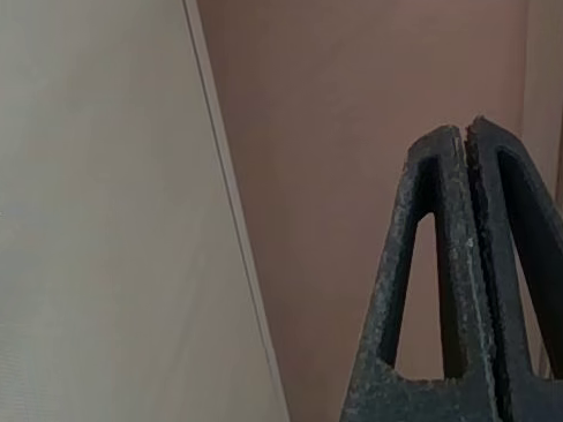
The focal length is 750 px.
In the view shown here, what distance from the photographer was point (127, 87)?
41.9cm

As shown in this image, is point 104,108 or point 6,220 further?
point 104,108

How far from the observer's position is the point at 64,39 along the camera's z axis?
35.3cm

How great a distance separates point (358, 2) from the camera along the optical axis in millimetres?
599

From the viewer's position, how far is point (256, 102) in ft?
2.208

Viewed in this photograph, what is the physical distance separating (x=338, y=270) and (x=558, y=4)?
35.3 cm

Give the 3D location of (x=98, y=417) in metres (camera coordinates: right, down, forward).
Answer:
(-0.084, 0.098, 0.374)

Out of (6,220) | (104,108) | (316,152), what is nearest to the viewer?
(6,220)

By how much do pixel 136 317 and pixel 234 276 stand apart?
18.9cm

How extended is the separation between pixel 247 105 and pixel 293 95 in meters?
0.044

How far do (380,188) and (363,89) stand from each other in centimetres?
10.5

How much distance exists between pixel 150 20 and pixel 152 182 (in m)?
0.097

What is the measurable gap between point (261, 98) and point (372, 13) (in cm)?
13.0

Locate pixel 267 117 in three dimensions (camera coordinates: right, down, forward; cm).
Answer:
(-0.9, -8.5, 68.1)

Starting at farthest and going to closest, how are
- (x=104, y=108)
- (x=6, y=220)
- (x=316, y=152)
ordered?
(x=316, y=152), (x=104, y=108), (x=6, y=220)

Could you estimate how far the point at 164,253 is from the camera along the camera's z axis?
46.3 cm

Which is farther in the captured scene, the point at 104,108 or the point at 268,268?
the point at 268,268

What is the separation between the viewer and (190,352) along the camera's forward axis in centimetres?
50.1

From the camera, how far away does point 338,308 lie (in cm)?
80.8

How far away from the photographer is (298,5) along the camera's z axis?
2.001 feet

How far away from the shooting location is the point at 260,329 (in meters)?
0.678

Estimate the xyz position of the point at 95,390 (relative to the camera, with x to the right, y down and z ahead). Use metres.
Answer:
(-0.086, 0.085, 0.373)
